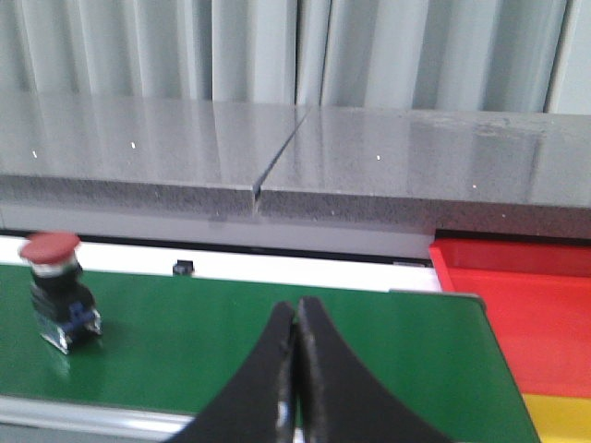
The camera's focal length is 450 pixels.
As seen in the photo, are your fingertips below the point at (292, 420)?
No
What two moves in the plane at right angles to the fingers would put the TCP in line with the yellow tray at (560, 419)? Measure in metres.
Right 0.19 metres, down 0.19 metres
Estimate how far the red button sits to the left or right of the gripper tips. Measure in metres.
Left 0.17 metres
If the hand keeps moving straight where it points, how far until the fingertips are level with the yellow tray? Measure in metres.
0.16 metres
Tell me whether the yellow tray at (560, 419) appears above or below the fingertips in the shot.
Below
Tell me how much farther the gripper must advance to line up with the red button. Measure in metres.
0.18 metres
